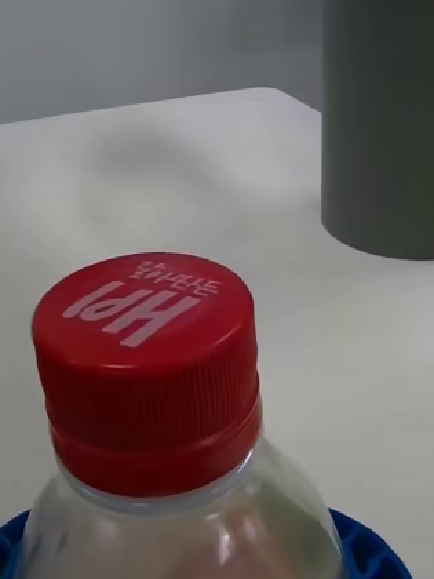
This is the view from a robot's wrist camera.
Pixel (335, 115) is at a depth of 48 centimetres.
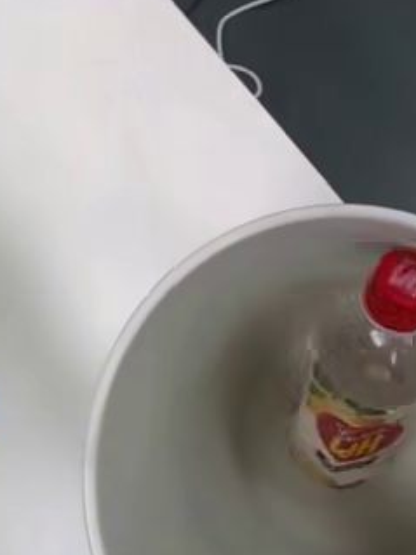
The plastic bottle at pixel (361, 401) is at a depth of 35 centimetres.
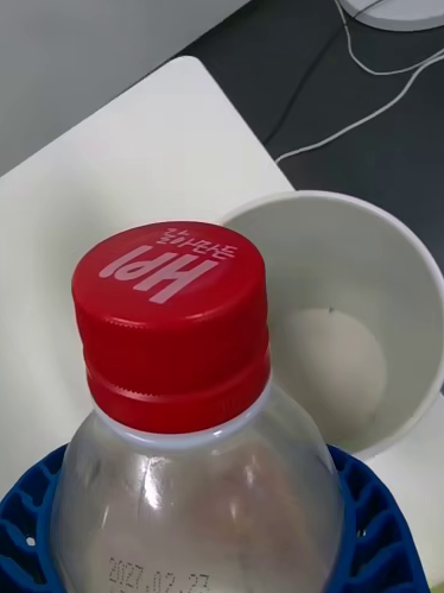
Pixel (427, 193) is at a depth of 137 centimetres.
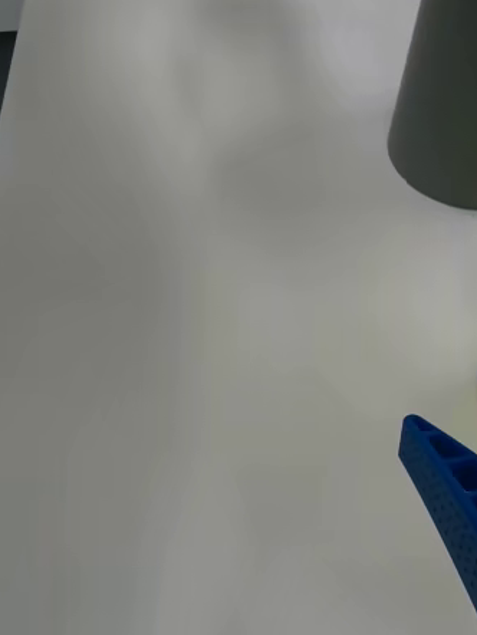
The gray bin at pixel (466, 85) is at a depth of 46 centimetres.
